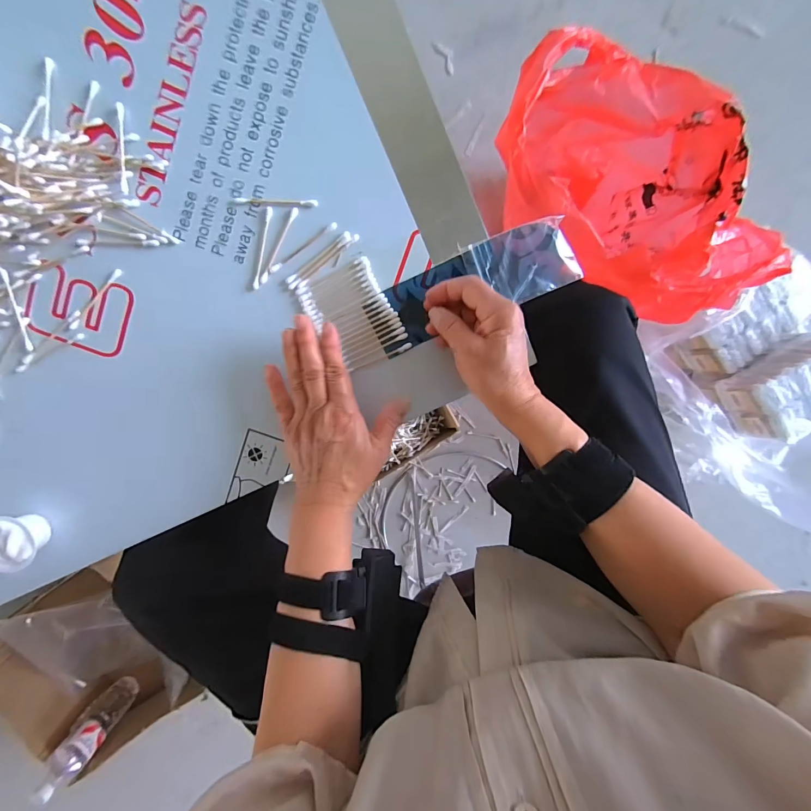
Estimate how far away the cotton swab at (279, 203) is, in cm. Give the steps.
Edges: (230, 202), (318, 204)
Real size: about 8.0 cm
Size in the image = sqrt((318 - 230)^2 + (204 - 202)^2) = 88 px
Focal length: about 370 px
Depth = focal length * real size / size in the image = 370 * 8.0 / 88 = 33.6 cm
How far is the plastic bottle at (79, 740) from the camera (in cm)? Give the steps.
Edges: (132, 677), (35, 803)
Real size: about 34.8 cm
Size in the image = sqrt((132 - 35)^2 + (803 - 677)^2) = 159 px
Depth = focal length * real size / size in the image = 370 * 34.8 / 159 = 81.0 cm
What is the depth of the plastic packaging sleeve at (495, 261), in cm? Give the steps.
Edges: (396, 314), (569, 245)
Real size: about 17.7 cm
Size in the image = sqrt((569 - 396)^2 + (314 - 245)^2) = 186 px
Depth = focal length * real size / size in the image = 370 * 17.7 / 186 = 35.2 cm
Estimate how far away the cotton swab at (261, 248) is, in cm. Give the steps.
Edges: (269, 206), (254, 290)
Real size: about 7.9 cm
Size in the image = sqrt((269 - 254)^2 + (290 - 206)^2) = 85 px
Depth = focal length * real size / size in the image = 370 * 7.9 / 85 = 34.4 cm
